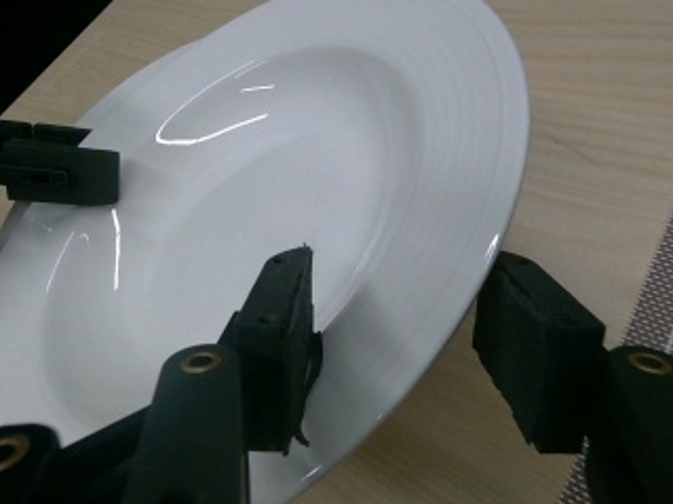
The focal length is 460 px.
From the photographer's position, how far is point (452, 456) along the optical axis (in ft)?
0.502

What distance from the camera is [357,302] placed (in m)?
0.096

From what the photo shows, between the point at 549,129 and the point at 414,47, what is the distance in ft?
0.285

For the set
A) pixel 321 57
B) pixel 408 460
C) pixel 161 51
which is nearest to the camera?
pixel 408 460

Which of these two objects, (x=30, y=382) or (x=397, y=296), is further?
(x=30, y=382)

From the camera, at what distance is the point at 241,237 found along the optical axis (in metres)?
0.178

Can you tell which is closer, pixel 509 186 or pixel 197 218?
pixel 509 186

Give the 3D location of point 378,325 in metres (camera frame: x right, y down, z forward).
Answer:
(0.009, 0.015, 0.091)

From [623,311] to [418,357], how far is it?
0.109 m

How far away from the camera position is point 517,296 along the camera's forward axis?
7.9cm

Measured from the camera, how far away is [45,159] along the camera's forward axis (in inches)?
7.32

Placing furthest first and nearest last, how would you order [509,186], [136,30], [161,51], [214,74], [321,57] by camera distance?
[136,30] > [161,51] > [214,74] > [321,57] > [509,186]

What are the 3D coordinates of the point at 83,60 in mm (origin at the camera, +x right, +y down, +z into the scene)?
(-226, -172, 417)

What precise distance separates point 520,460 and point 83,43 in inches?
19.34

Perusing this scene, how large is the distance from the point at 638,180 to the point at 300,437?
16.5 cm

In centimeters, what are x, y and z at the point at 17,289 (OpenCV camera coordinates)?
(-12.7, 1.5, 18.7)

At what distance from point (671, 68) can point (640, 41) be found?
0.022 m

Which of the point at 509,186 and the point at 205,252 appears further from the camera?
the point at 205,252

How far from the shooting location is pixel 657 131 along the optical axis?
179mm

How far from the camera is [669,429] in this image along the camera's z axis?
54 millimetres

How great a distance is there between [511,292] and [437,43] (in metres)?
0.092

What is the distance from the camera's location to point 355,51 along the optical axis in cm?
16.9

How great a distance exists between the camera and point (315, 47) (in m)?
0.183
